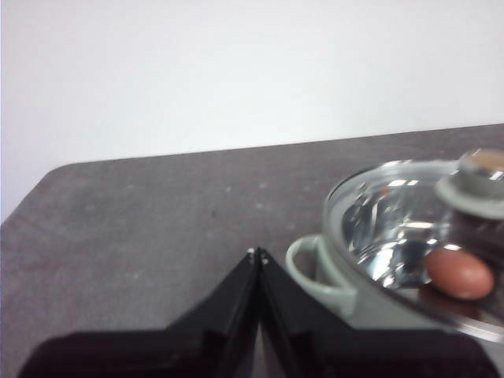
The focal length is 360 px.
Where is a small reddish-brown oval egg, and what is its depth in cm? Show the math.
Pixel: (461, 272)
Opposite edges: (447, 293), (469, 254)
Size in the image = √((469 − 447)² + (293 − 254)²) = 45 px
Real size ≈ 4.4 cm
Distance from the camera = focal length × real size / size in the image = 360 × 4.4 / 45 = 35.2 cm
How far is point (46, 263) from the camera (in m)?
0.476
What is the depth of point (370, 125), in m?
0.837
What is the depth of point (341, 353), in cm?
5.3
